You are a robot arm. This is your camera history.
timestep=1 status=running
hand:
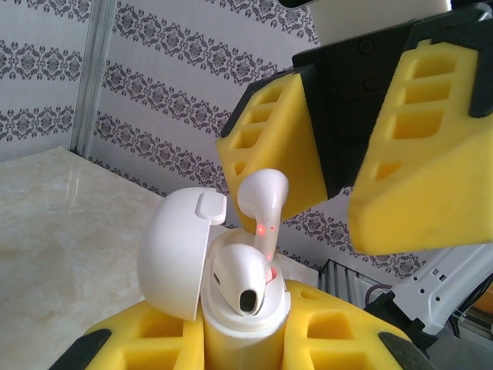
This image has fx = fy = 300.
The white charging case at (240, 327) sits 0.063 m from the camera.
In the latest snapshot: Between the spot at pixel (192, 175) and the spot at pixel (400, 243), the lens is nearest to the spot at pixel (400, 243).
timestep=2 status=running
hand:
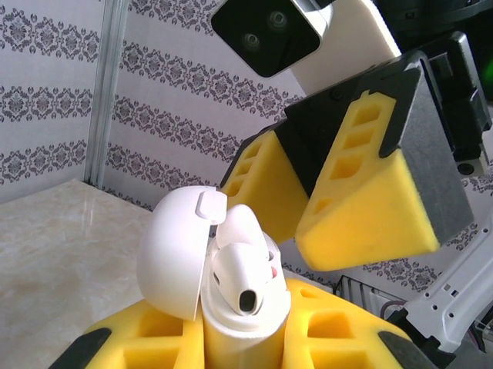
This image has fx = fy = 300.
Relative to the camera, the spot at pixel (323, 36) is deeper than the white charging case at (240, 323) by 0.069 m.
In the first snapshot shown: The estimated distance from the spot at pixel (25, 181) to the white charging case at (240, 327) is 0.679 m.
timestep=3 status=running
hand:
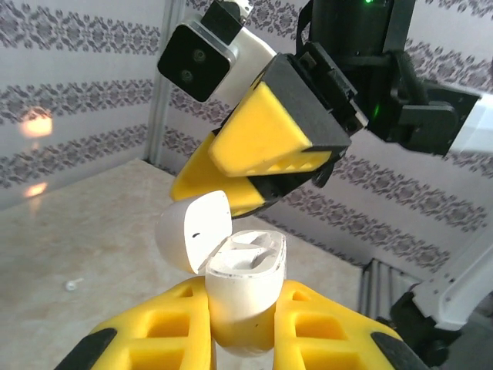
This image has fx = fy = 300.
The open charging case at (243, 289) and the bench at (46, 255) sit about 0.582 m from each other.
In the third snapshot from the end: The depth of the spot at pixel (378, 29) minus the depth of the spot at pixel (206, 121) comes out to -0.605 m.
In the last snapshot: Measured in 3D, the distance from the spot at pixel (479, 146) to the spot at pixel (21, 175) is 0.754 m.
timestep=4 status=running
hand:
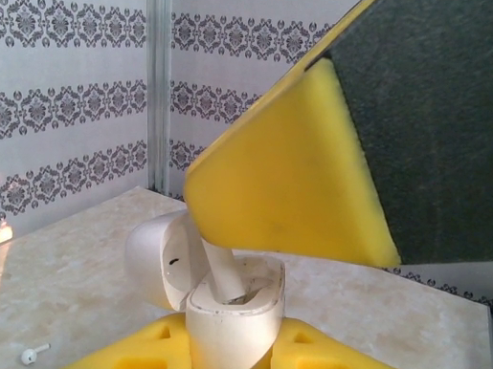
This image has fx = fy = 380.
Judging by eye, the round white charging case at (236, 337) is 0.072 m from the camera.
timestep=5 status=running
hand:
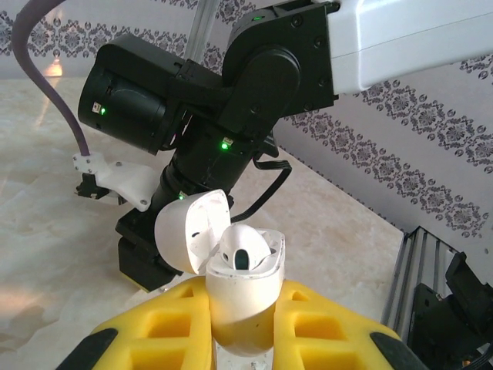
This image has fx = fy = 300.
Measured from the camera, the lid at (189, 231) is 0.080 m away.
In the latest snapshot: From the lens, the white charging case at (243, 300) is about 0.075 m away.
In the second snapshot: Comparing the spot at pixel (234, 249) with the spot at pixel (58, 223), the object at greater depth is the spot at pixel (58, 223).
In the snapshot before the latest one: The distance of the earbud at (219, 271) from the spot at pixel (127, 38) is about 0.764 m.
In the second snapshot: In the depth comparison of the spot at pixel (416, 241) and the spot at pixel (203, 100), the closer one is the spot at pixel (416, 241).
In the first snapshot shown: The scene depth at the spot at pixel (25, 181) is 0.590 m.
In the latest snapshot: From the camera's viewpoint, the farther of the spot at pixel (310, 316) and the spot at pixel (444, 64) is the spot at pixel (444, 64).
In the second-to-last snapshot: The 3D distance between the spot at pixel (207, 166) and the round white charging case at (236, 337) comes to 0.034 m.
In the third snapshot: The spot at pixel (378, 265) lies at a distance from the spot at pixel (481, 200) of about 0.275 m.
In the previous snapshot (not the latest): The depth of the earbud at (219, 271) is 0.083 m.
